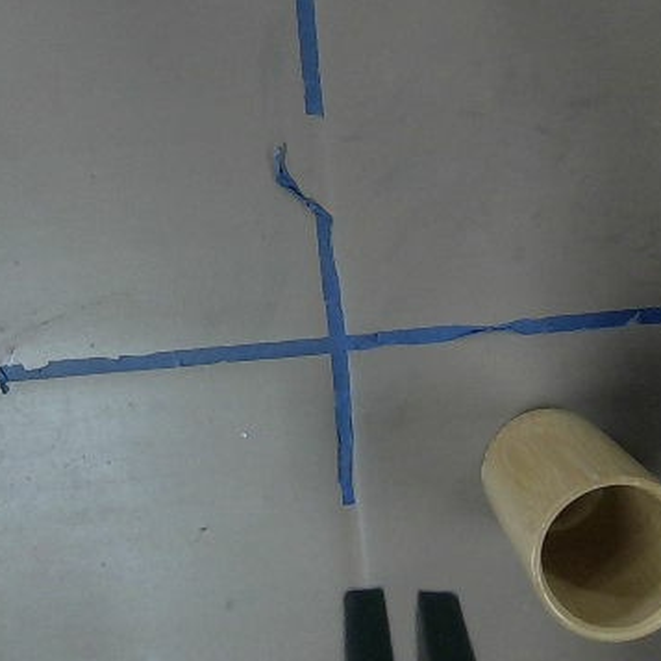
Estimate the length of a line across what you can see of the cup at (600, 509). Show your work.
True span ~ 7.7 cm
Endpoints: (533, 586), (640, 465)
Span in the image = sqrt((640 - 533)**2 + (586 - 465)**2) = 162 px
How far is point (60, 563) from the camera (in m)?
0.539
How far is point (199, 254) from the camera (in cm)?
50.7
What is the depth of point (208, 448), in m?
0.526
